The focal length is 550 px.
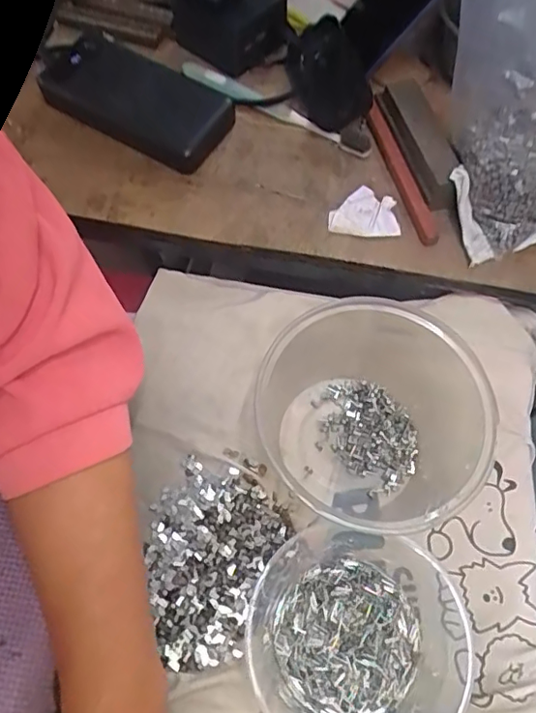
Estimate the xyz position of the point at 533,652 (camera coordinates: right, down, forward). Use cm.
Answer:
(16.4, 18.3, 34.2)

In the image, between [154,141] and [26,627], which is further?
[154,141]

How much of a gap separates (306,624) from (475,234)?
11.92 inches

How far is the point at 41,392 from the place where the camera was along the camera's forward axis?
0.270 metres

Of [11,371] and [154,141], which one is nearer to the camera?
[11,371]

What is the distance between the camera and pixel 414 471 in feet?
1.267

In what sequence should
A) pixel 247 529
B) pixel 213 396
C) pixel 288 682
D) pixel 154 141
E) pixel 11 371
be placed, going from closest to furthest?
pixel 11 371
pixel 288 682
pixel 247 529
pixel 213 396
pixel 154 141

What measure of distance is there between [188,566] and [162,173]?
0.301 meters

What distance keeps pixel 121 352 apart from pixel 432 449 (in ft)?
0.723

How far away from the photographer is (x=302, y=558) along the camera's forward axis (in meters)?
0.353

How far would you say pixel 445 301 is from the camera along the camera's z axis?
17.07 inches

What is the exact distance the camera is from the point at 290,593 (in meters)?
0.337

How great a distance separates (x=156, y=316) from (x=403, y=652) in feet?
0.919

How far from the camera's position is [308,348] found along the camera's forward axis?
0.417m

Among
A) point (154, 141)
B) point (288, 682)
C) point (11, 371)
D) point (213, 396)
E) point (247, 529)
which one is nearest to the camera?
point (11, 371)

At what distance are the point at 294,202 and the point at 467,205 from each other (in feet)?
0.437

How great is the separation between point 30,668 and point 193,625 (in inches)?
3.90

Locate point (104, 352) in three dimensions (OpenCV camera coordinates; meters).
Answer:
(-0.089, -0.002, 0.300)

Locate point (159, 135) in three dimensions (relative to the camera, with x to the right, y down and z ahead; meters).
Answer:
(-0.088, -0.179, 0.448)

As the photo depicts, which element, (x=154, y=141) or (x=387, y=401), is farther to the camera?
(x=154, y=141)

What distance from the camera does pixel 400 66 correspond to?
549mm

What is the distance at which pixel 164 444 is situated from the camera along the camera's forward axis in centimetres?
37.9

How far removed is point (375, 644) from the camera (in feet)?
1.083
